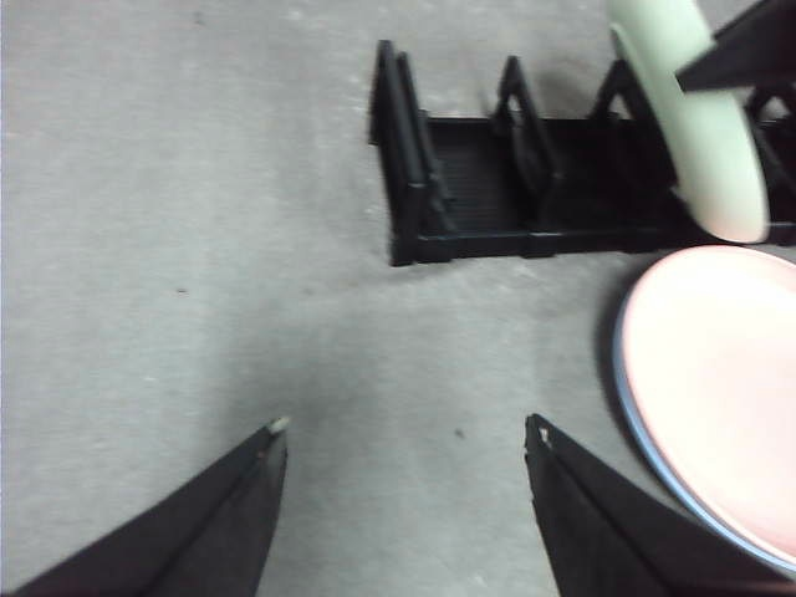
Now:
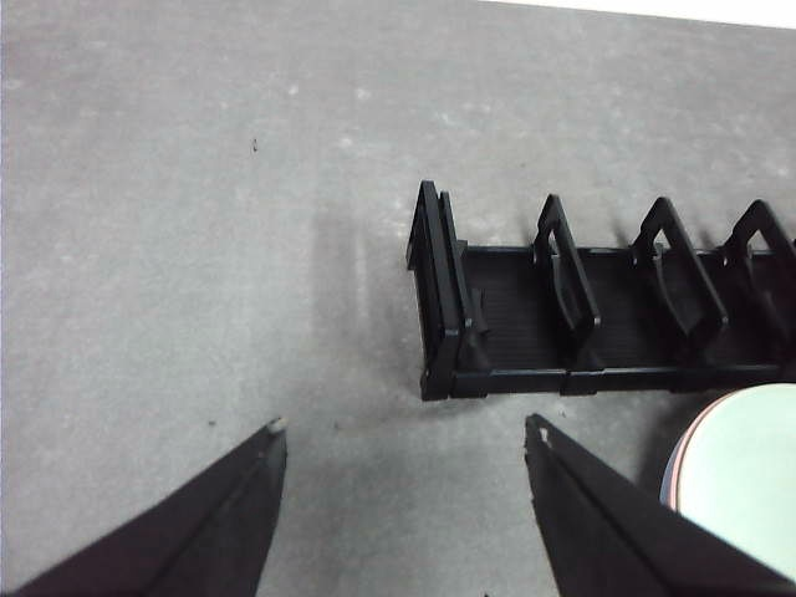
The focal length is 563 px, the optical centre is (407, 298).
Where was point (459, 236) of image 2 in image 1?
[419, 111]
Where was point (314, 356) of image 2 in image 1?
[280, 227]
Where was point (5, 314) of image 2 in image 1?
out of view
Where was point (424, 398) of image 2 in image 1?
[392, 264]
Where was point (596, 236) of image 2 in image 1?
[554, 109]
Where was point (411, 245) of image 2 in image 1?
[370, 117]
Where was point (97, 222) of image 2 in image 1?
[37, 97]
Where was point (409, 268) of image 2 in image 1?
[370, 141]
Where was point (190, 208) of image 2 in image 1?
[136, 82]
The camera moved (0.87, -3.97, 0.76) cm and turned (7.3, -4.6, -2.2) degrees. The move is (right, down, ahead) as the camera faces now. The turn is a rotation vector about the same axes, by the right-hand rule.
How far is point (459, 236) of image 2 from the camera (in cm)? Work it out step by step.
In image 1: (419, 111)
Lens distortion: small
Without the rotation = (419, 111) rotated by (-7.3, 4.6, 2.2) degrees = (469, 188)
Parallax in y = 188 - 236 = -48 px
Pixels from centre = 188 - 298 = -110 px
Depth = (focal length * move down - pixels from centre * move ahead) / parallax = (563 * (-3.97) - (-110) * 0.76) / (-48) = (-2235.11 - (-83.6)) / (-48) = -2151.51 / (-48) = 44.8 cm
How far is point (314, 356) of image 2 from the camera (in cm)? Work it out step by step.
In image 1: (280, 227)
Lens distortion: small
Without the rotation = (280, 227) rotated by (-7.3, 4.6, 2.2) degrees = (329, 296)
Parallax in y = 296 - 356 = -60 px
Pixels from centre = 296 - 298 = -2 px
Depth = (focal length * move down - pixels from centre * move ahead) / parallax = (563 * (-3.97) - (-2) * 0.76) / (-60) = (-2235.11 - (-1.52)) / (-60) = -2233.59 / (-60) = 37.2 cm
